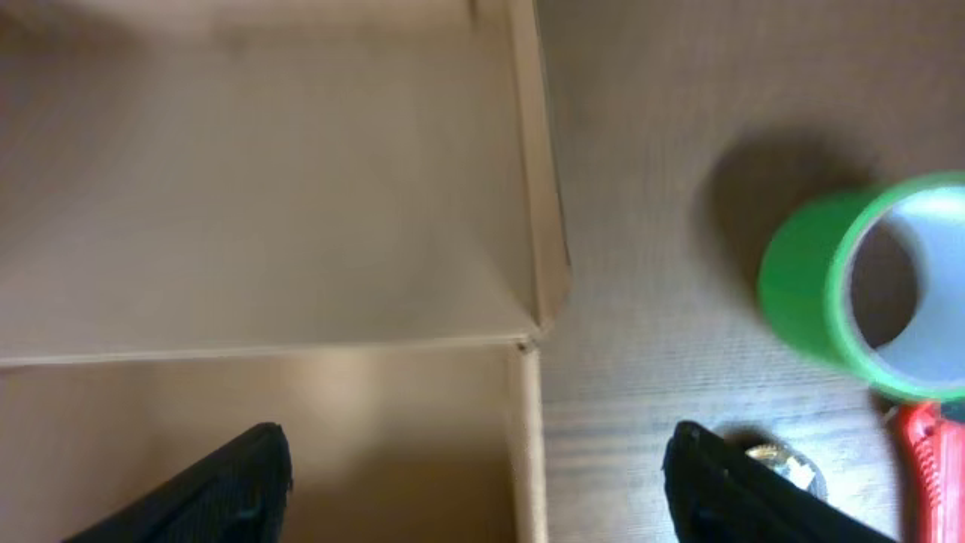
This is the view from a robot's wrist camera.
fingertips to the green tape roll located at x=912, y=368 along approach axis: 10.3 cm
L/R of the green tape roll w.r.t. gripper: right
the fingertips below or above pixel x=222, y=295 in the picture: below
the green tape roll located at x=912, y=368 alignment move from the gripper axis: right: 18.9 cm, down: 5.9 cm
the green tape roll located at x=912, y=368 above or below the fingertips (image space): above
